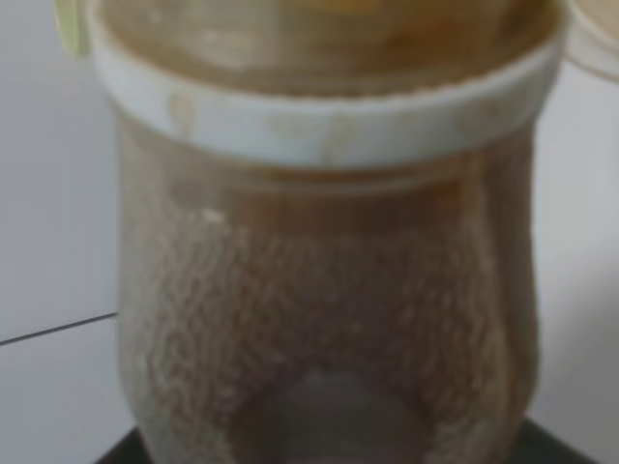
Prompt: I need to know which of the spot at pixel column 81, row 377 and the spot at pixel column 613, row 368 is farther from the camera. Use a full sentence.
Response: Of the two, the spot at pixel column 81, row 377 and the spot at pixel column 613, row 368, the farther is the spot at pixel column 81, row 377.

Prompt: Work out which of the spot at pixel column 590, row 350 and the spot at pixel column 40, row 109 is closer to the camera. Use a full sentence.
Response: The nearer to the camera, of the spot at pixel column 590, row 350 and the spot at pixel column 40, row 109, is the spot at pixel column 590, row 350.

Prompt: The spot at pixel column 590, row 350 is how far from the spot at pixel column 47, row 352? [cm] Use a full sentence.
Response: The estimated distance from the spot at pixel column 590, row 350 to the spot at pixel column 47, row 352 is 51.8cm.

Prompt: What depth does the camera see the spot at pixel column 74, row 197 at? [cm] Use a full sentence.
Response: The spot at pixel column 74, row 197 has a depth from the camera of 54.2cm.

